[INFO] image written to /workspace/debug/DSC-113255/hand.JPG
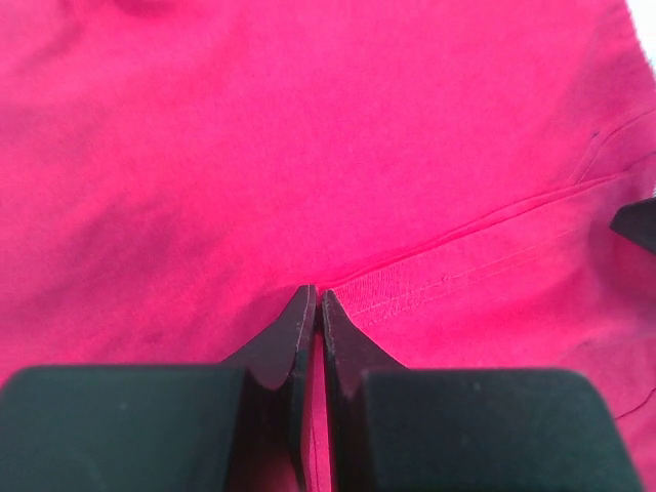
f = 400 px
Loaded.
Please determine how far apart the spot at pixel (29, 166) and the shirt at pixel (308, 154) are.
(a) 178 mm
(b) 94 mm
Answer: (b)
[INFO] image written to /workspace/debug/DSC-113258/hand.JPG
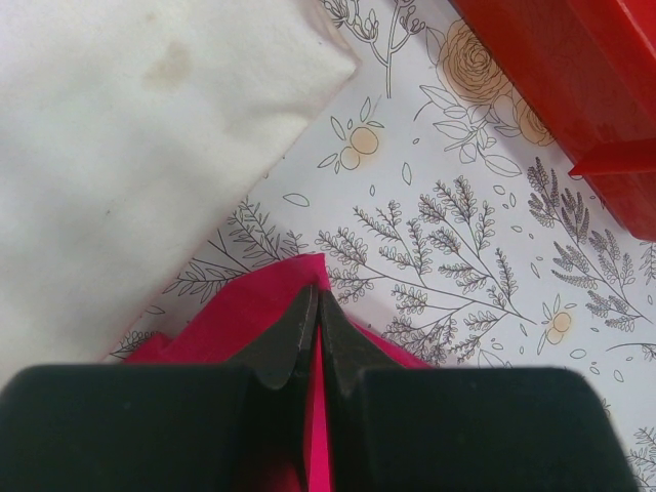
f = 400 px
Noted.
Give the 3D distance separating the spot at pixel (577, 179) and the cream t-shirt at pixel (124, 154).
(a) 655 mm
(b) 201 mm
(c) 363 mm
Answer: (b)
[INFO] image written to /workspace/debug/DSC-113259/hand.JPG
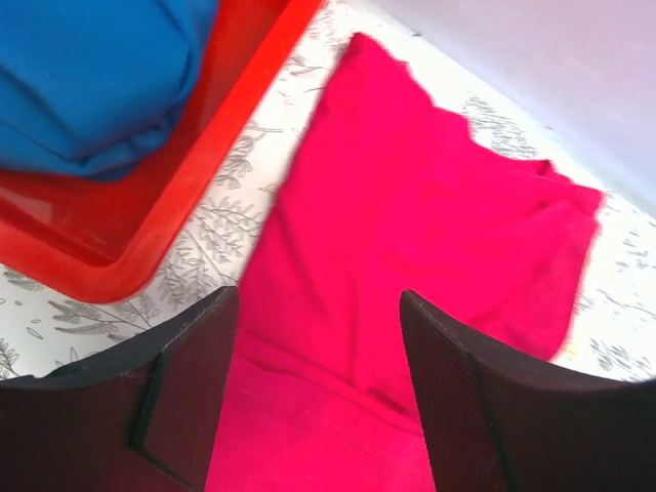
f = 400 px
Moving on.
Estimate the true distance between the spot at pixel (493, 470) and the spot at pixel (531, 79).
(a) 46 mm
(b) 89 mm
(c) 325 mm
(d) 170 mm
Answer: (c)
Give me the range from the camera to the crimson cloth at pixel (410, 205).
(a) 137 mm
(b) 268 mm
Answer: (b)
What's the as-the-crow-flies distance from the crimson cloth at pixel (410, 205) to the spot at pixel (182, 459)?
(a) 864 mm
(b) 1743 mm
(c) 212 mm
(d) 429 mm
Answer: (c)
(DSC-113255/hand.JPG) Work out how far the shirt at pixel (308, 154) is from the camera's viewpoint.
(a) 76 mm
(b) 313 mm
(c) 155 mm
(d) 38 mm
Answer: (c)
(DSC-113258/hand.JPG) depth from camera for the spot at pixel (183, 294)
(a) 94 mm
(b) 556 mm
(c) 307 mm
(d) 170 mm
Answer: (d)
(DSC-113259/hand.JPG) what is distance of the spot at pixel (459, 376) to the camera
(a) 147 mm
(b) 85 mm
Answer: (b)
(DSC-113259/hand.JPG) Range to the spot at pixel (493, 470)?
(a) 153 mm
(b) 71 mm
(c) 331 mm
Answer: (b)
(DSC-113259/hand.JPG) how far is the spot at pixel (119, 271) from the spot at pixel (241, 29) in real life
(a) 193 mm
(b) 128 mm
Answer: (a)
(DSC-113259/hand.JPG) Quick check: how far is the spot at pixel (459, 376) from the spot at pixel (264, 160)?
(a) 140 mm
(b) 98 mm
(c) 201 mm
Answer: (c)
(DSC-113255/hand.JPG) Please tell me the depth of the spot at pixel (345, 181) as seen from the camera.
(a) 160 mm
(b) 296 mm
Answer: (a)
